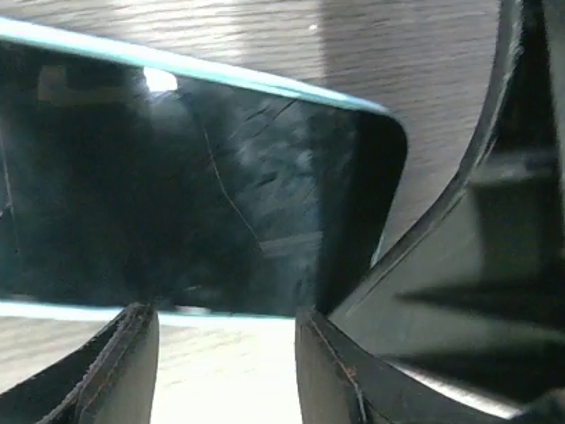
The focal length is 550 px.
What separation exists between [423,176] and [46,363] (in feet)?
0.46

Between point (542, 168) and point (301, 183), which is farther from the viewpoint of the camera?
point (301, 183)

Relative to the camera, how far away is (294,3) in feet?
0.55

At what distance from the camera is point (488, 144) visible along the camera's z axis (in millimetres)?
129

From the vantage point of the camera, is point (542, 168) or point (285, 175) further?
point (285, 175)

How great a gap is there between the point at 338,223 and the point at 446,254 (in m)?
0.05

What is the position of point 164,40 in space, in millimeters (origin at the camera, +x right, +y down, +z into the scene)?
(-34, -48, 155)

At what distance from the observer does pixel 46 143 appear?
0.15 meters

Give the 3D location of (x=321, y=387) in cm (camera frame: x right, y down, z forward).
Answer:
(0.8, 3.5, 10.8)

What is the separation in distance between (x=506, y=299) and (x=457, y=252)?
0.053 ft

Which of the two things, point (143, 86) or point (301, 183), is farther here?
point (301, 183)

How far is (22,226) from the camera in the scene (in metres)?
0.15

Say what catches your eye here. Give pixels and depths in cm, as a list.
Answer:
- phone (125, 184): 15.6 cm

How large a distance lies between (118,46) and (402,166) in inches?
3.95

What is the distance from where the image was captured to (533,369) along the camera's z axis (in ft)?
0.45

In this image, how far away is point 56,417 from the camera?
69 mm

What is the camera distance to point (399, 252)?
0.15 meters

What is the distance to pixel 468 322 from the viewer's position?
14.6cm
